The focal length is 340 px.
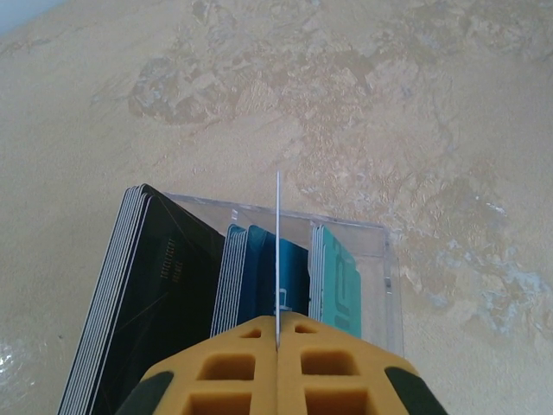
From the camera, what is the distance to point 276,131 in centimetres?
22.7

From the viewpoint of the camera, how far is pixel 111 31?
0.902 ft

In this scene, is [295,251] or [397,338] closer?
[295,251]

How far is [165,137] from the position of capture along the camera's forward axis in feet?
0.750

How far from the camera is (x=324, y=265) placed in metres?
0.133

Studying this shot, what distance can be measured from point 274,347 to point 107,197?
0.177m

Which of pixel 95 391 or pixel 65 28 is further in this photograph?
pixel 65 28

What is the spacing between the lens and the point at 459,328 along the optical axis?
17.3 cm

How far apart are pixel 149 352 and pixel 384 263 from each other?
0.423ft

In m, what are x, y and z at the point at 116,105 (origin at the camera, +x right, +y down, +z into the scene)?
(-0.113, -0.072, 0.242)

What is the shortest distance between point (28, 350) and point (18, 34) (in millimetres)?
255

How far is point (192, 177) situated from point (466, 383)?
0.187 meters

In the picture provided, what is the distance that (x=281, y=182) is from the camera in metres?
0.211

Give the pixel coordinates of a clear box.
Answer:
[384, 259]

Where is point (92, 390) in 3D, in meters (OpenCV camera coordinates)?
(-0.051, 0.052, 0.094)

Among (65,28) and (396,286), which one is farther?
(65,28)

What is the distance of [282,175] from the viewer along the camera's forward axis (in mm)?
215

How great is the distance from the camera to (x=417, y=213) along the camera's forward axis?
0.199 meters
